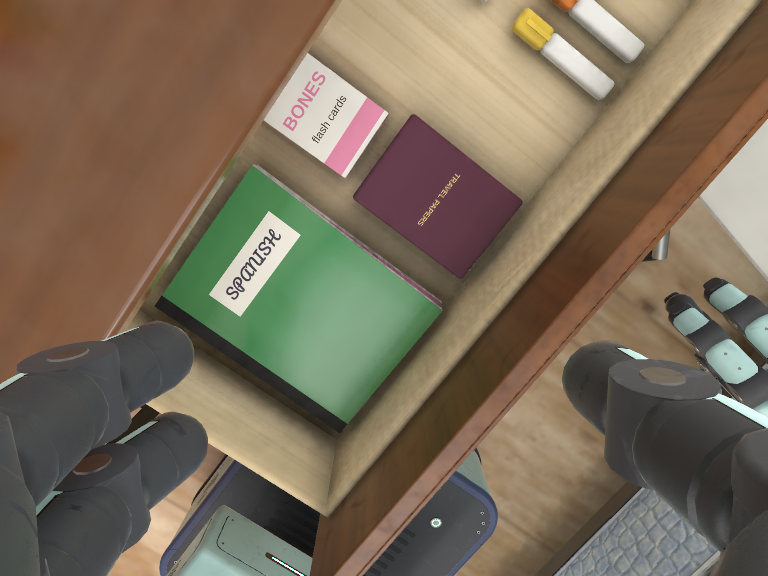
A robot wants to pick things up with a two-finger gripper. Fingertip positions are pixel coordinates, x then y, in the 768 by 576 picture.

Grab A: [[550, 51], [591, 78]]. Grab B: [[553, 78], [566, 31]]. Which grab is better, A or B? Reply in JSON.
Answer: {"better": "B", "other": "too_narrow"}

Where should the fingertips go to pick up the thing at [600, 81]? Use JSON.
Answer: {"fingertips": [[547, 76], [575, 38]]}

